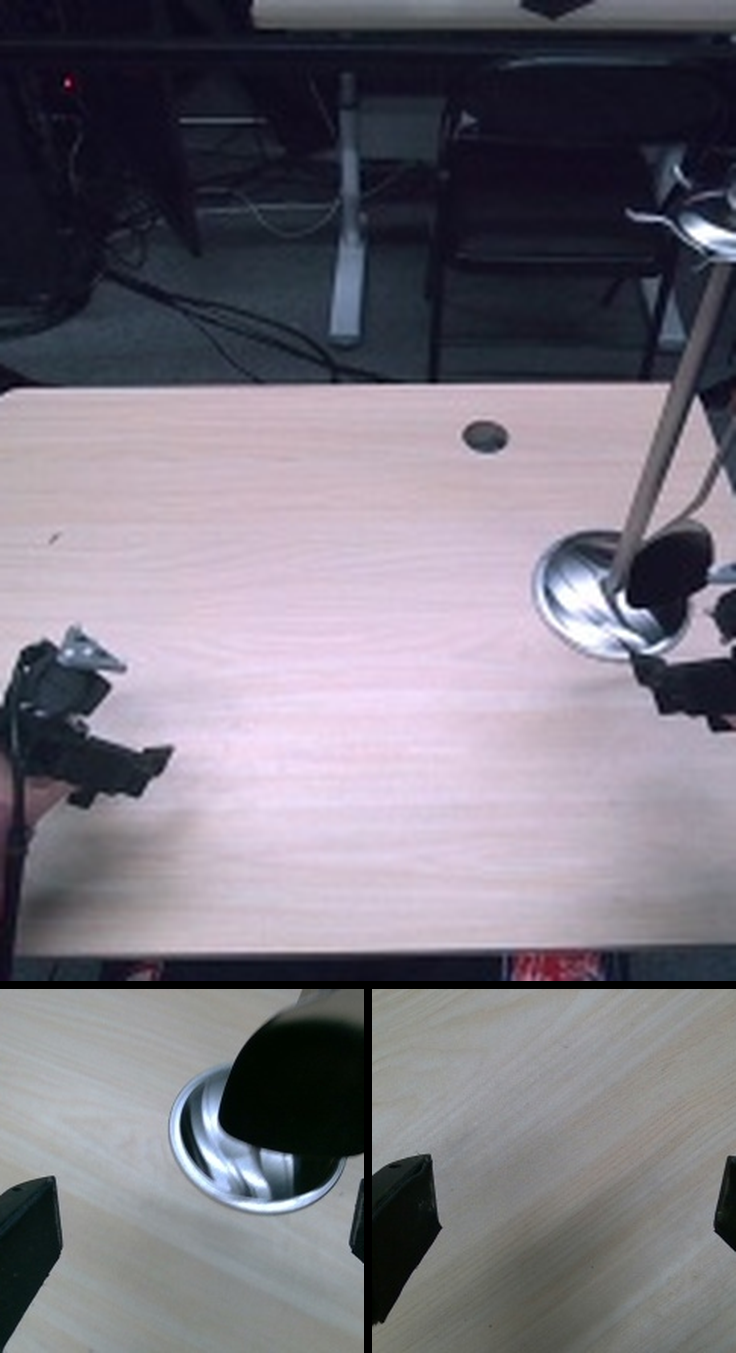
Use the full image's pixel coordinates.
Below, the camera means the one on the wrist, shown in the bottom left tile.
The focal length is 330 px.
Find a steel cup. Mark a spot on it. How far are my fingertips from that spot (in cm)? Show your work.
Where the fingertips would meet: pixel (202, 1196), depth ≈ 11.2 cm
Steel cup: pixel (213, 1167), depth ≈ 25.7 cm
Forward = object depth - fingertip depth = 25.7 - 11.2 = 14.5 cm
Right of the fingertips ≈ 2.0 cm
Down from the fingertips ≈ -1.2 cm
Straight-line distance = sqrt(forward^2 + right^2 + down^2) = sqrt(14.5^2 + 2.0^2 + (-1.2)^2) = 14.7 cm
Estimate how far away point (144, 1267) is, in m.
0.227
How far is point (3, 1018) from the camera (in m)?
0.328
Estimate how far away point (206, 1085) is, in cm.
28.9
